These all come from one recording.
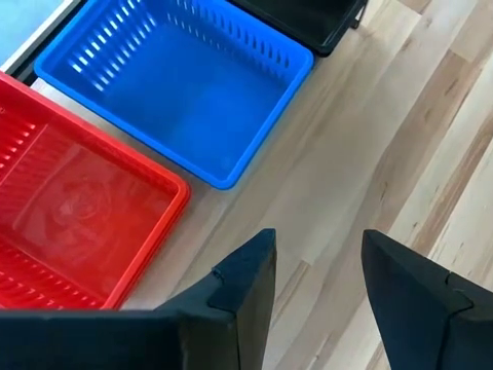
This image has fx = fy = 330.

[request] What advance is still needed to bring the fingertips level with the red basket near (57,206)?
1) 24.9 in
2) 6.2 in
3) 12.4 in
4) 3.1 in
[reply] 2) 6.2 in
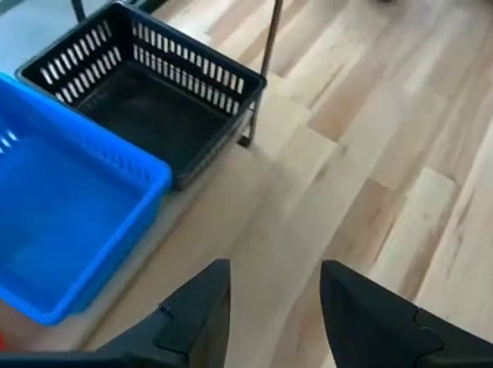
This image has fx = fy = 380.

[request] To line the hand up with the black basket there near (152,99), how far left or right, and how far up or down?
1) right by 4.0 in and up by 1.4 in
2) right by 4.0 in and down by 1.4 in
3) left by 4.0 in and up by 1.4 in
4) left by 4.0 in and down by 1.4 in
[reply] 3) left by 4.0 in and up by 1.4 in
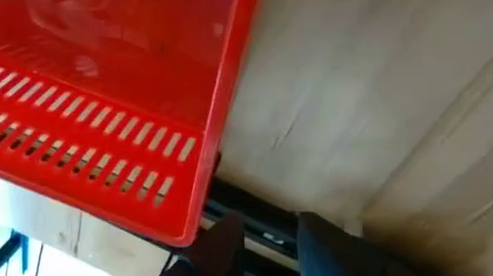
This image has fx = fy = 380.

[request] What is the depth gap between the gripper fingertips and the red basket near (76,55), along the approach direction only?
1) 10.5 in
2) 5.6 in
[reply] 2) 5.6 in
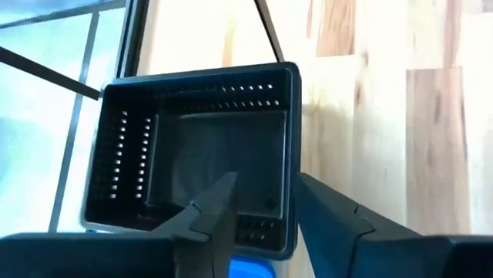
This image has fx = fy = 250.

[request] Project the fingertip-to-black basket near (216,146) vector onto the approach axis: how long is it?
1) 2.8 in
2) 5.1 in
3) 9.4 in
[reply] 2) 5.1 in
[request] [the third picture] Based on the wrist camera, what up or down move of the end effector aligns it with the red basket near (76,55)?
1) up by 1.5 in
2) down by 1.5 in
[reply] 1) up by 1.5 in
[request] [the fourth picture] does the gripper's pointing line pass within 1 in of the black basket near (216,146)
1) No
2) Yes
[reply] 1) No
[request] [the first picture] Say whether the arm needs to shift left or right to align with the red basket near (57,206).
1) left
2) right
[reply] 1) left
